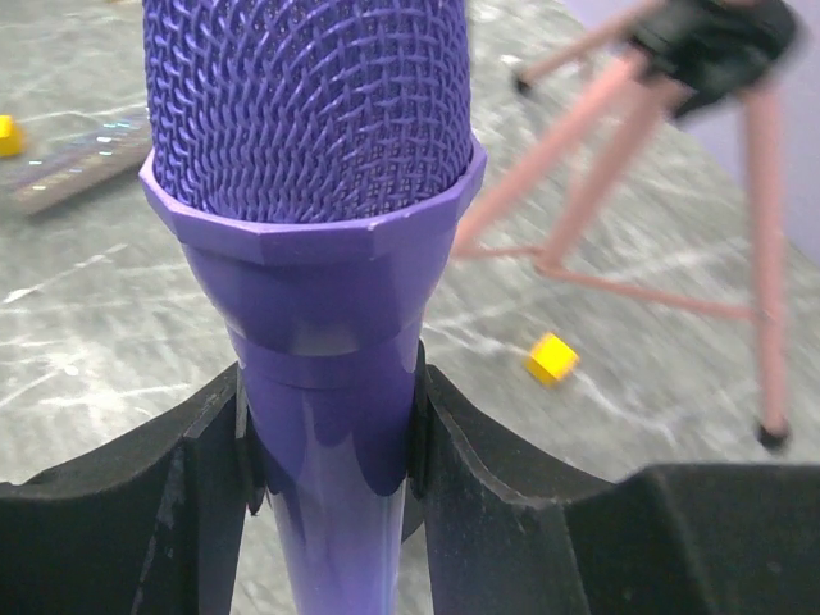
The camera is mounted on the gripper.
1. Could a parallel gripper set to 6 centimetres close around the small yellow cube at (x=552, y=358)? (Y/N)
Y
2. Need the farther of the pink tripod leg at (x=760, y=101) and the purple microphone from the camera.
the pink tripod leg
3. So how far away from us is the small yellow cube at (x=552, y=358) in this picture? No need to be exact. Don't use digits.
forty-one centimetres
